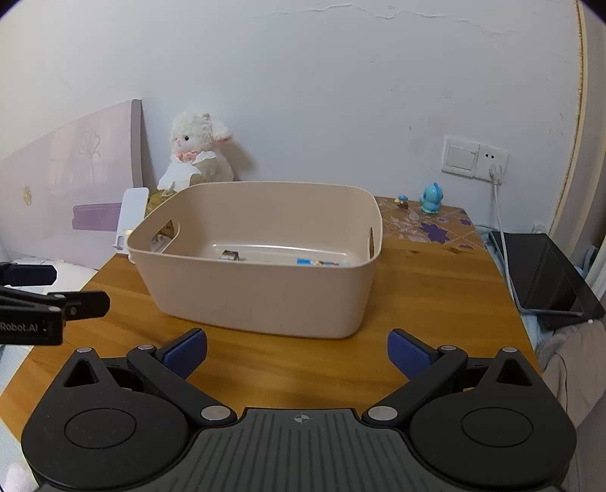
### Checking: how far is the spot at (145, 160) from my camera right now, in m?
approximately 0.706 metres

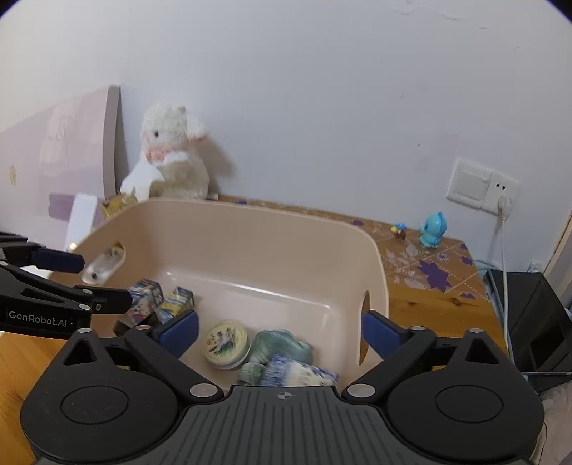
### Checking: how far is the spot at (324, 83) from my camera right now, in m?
approximately 0.415 metres

